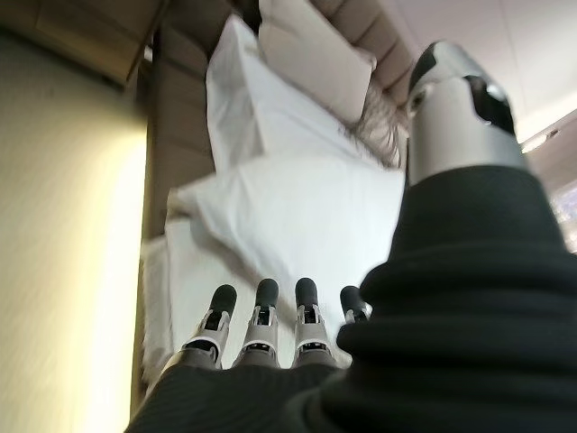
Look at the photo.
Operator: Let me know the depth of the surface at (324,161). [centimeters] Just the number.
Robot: 68.1
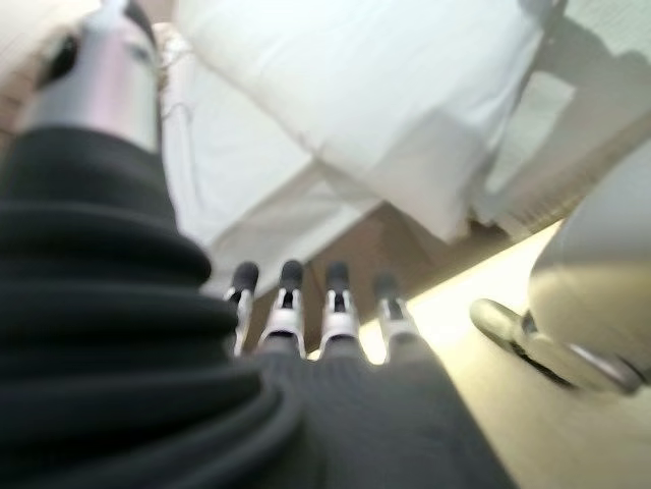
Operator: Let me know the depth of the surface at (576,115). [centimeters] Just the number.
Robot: 44.9
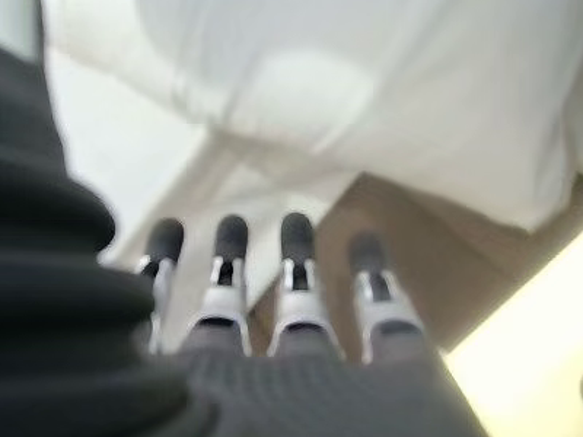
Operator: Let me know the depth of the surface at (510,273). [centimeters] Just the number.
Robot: 44.7
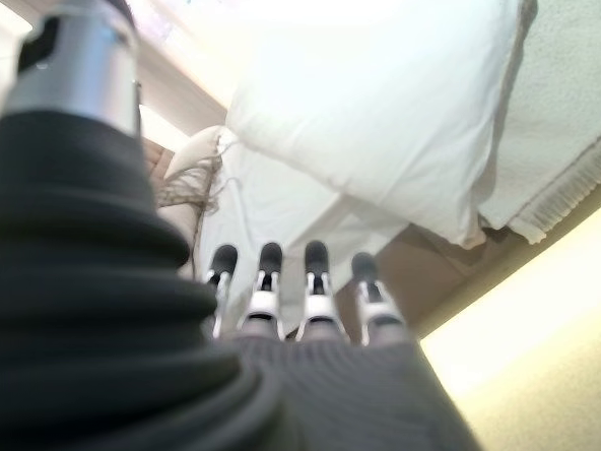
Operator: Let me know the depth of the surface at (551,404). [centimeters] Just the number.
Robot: 63.4
